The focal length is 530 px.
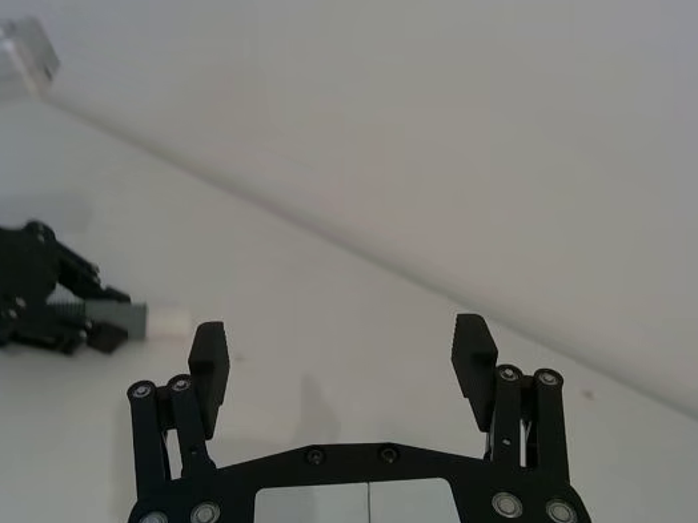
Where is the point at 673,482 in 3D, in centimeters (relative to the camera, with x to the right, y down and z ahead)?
(22.6, 15.4, 37.0)

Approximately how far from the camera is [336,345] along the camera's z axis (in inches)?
15.07

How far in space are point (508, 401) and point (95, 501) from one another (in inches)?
9.14

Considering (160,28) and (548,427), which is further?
(160,28)

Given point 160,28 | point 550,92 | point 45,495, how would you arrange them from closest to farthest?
point 45,495
point 550,92
point 160,28

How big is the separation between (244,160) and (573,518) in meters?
0.399

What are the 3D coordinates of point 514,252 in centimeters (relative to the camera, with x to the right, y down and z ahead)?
(12.5, -0.7, 40.1)

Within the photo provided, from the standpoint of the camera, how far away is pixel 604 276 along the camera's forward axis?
1.258 feet

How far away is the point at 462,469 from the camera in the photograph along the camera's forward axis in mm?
114

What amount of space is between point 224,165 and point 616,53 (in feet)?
1.015

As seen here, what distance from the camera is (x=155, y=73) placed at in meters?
0.433

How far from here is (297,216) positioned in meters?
0.460

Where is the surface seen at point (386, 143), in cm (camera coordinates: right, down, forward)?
(2.8, -8.7, 39.1)

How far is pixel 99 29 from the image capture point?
0.427m

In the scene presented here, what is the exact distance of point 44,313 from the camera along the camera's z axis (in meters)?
0.279

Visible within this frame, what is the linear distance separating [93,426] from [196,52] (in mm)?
286

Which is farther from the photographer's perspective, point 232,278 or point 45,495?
point 232,278

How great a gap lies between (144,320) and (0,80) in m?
0.167

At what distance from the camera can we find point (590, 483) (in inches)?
13.83

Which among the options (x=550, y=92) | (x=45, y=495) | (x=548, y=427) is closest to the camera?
(x=548, y=427)

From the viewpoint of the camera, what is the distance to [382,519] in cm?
10.3

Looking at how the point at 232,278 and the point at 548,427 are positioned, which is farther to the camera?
the point at 232,278

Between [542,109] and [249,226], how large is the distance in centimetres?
23.9
